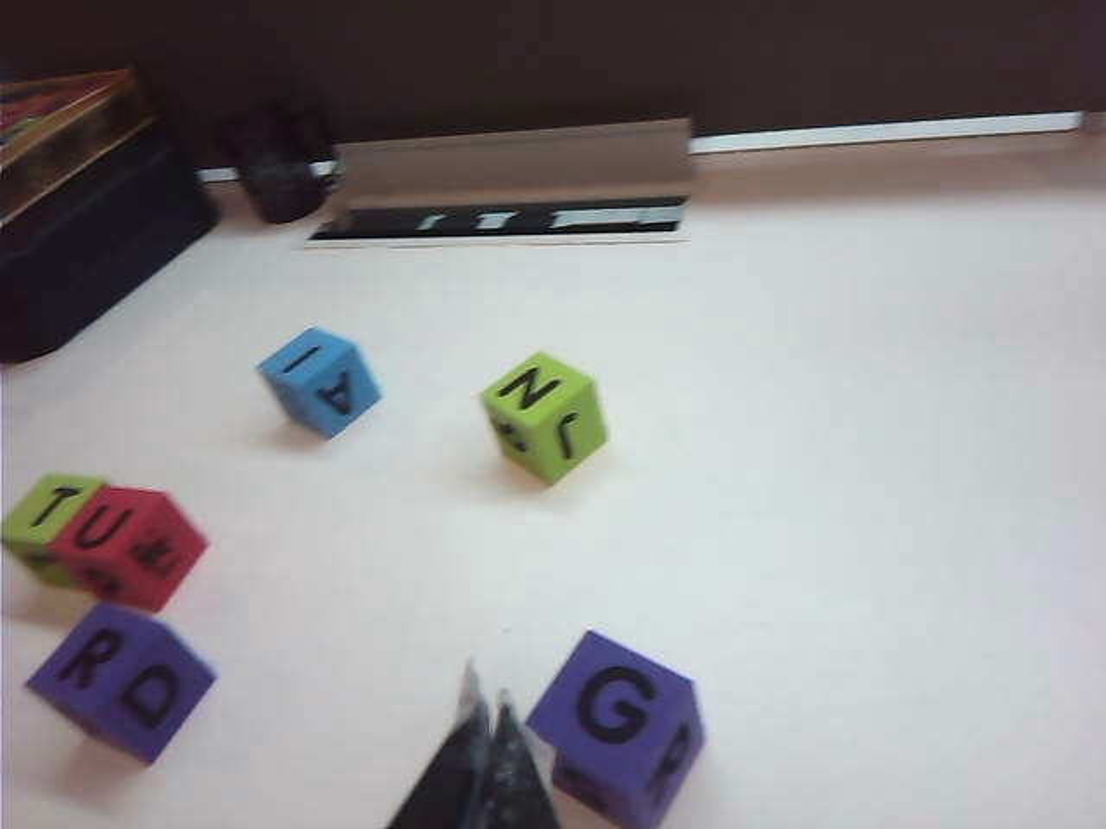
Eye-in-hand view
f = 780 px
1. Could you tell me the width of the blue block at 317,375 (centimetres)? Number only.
6.5
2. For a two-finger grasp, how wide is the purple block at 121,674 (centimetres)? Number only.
6.9
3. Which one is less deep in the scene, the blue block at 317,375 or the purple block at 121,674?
purple block
